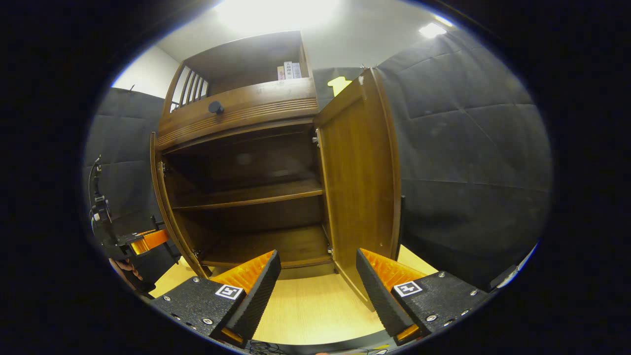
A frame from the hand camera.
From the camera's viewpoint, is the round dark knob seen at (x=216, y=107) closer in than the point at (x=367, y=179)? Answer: no
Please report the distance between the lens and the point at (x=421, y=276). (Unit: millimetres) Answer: 70mm
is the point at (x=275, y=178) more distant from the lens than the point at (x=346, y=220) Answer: yes
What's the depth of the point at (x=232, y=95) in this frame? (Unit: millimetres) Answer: 356mm
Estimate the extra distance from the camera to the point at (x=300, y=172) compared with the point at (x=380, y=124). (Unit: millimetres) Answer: 590mm
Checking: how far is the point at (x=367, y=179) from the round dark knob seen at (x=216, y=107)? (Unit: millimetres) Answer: 432mm
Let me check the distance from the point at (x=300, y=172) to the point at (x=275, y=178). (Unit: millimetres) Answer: 127mm
